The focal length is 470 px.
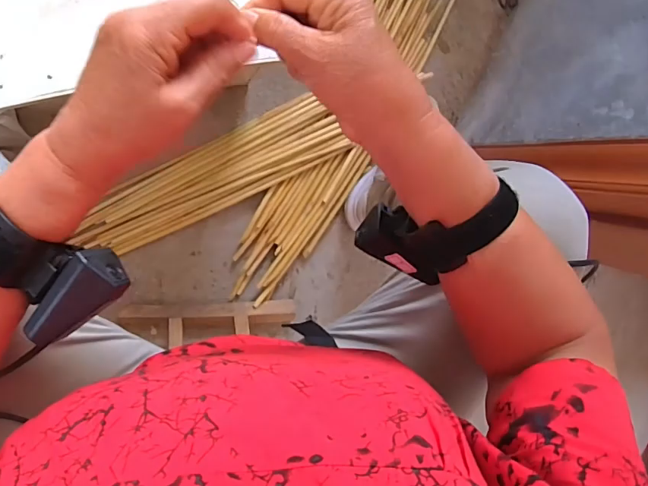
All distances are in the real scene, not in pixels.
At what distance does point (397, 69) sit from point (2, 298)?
248 millimetres

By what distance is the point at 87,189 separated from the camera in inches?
8.25

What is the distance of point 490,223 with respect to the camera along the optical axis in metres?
0.27

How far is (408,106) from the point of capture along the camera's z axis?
23.6 cm

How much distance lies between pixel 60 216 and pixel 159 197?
49.5 cm

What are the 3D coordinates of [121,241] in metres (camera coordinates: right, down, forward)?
(-0.316, 0.001, 0.686)

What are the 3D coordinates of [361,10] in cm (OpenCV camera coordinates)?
(2.6, -12.0, 22.6)

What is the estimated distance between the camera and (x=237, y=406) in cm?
23.9

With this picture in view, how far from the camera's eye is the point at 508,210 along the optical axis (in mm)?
270

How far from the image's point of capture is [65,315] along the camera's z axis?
232mm

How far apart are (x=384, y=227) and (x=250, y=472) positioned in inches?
7.05

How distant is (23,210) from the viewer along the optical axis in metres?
0.20

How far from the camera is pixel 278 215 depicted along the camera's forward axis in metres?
0.74

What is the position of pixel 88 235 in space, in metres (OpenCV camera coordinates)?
(-0.373, -0.007, 0.679)

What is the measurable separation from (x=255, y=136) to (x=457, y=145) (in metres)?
0.51

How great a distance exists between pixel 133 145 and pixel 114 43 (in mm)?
50

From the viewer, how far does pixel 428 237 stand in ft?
0.93
